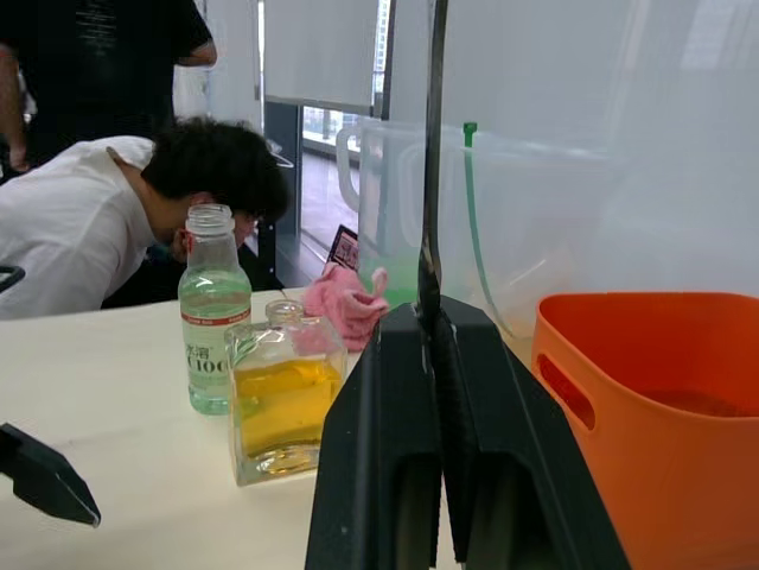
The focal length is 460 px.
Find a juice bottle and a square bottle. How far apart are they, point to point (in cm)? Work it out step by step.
Juice bottle: pixel (212, 311), depth ≈ 42.0 cm
Square bottle: pixel (284, 392), depth ≈ 36.7 cm
Difference in the image plane ≈ 9.7 cm
Depth difference = 42.0 − 36.7 = 5.3 cm
Distance = √(difference in the image plane² + depth difference²) = √(9.7² + 5.3²) = 11.1 cm
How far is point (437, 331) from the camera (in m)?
0.081
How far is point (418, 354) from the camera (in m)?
0.070
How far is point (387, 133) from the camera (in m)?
0.599
